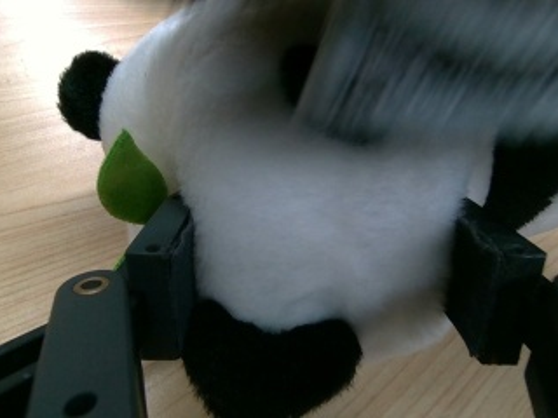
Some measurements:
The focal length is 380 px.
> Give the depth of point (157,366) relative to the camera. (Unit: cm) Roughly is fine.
Roughly 13 centimeters.
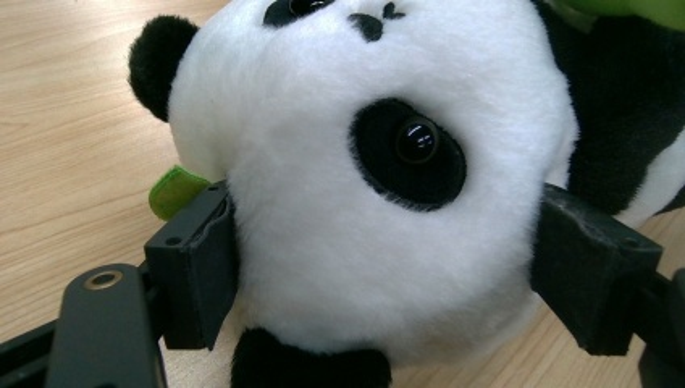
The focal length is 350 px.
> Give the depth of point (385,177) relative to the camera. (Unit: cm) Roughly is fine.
Roughly 8 centimeters.
